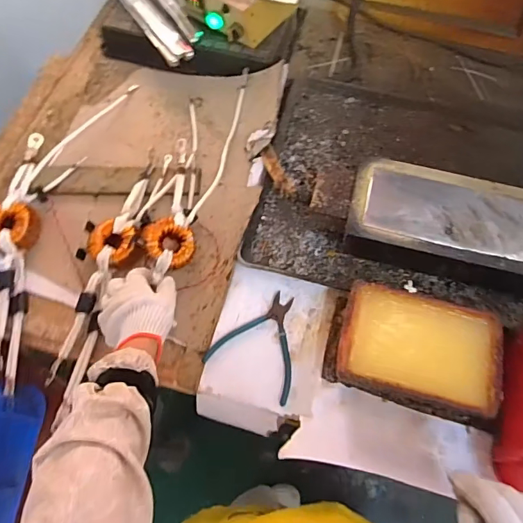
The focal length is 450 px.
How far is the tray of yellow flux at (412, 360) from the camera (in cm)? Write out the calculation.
Edge pixels: (329, 331), (503, 378)
Physical span: about 24.0 cm
Apparent span = sqrt((503 - 329)^2 + (378 - 331)^2) = 180 px
Depth = focal length * physical span / apparent span = 450 * 24.0 / 180 = 60.0 cm
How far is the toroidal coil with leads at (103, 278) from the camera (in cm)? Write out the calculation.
Edge pixels: (150, 164), (52, 431)
Physical span: about 43.9 cm
Apparent span = sqrt((150 - 52)^2 + (431 - 164)^2) = 284 px
Depth = focal length * physical span / apparent span = 450 * 43.9 / 284 = 69.6 cm
